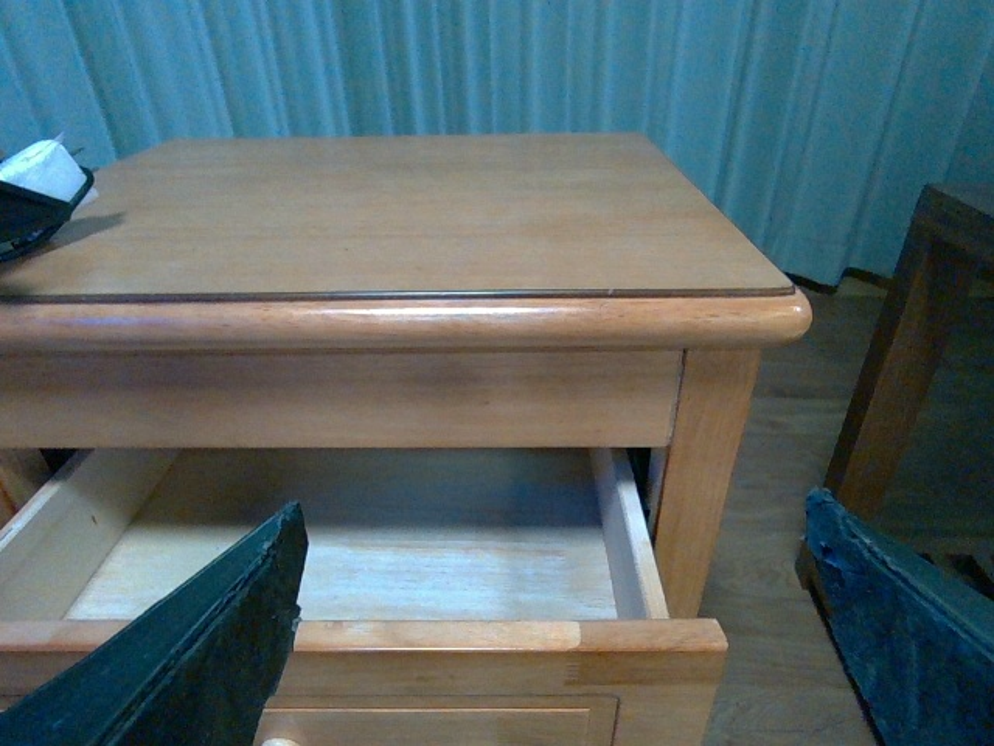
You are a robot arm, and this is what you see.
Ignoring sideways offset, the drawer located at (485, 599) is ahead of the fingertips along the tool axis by 7.2 inches.
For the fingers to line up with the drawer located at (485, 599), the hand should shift 0.6 inches to the left.
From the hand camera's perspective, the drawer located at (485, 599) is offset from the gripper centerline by 9.2 inches down.
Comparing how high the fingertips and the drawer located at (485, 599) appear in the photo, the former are higher.
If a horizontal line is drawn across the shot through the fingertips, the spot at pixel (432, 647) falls below it.
